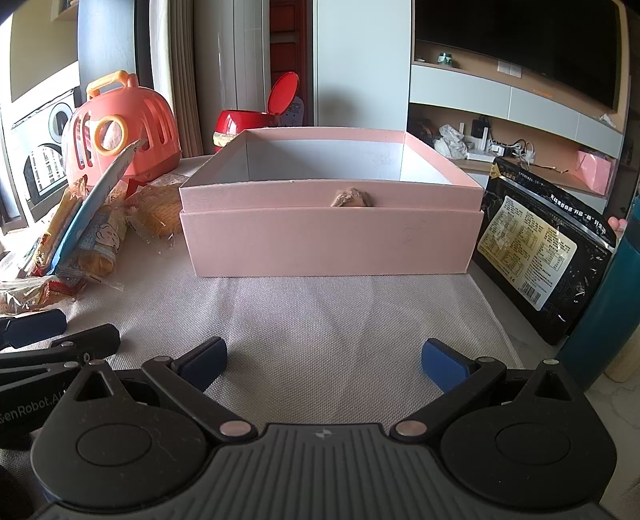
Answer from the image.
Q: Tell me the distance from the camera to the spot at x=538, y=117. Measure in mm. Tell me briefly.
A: That's 1214mm.
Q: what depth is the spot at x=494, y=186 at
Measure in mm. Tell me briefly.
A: Maybe 386mm.
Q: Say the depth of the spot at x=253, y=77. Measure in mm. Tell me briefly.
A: Roughly 1061mm.
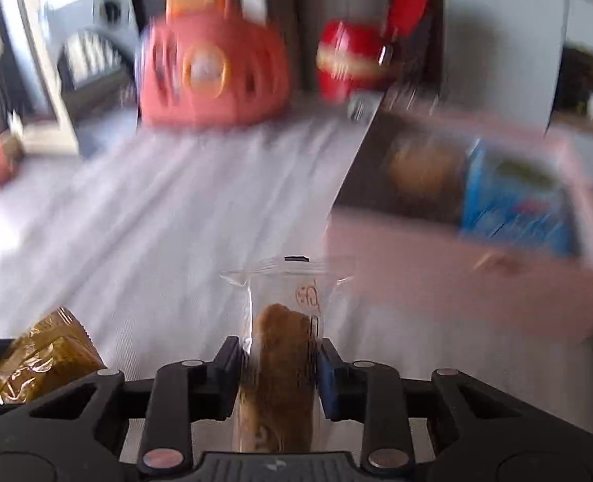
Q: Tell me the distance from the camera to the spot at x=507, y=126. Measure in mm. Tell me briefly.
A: That's 327mm.
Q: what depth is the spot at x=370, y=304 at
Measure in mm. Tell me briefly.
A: Maybe 259mm.
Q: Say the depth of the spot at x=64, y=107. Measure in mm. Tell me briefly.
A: Roughly 1516mm.
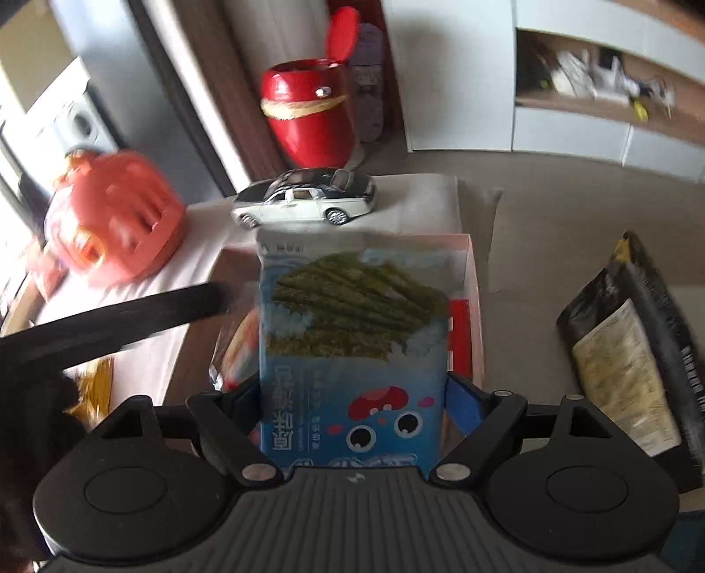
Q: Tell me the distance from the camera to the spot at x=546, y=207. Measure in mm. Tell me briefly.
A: That's 1036mm.
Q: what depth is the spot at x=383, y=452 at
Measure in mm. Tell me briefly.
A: Maybe 107mm.
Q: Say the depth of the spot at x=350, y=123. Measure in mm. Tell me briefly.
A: Roughly 898mm.
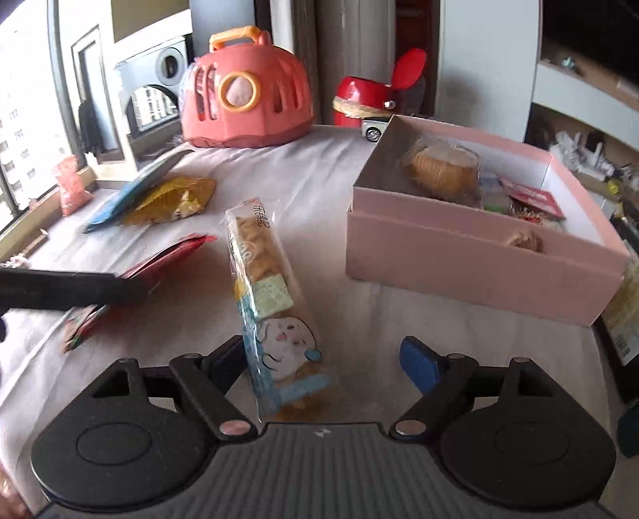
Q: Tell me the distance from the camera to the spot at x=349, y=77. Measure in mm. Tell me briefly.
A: That's 881mm.
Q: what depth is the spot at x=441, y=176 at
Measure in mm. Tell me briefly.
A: Maybe 215mm.
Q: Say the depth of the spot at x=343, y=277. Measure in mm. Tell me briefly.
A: Roughly 205mm.
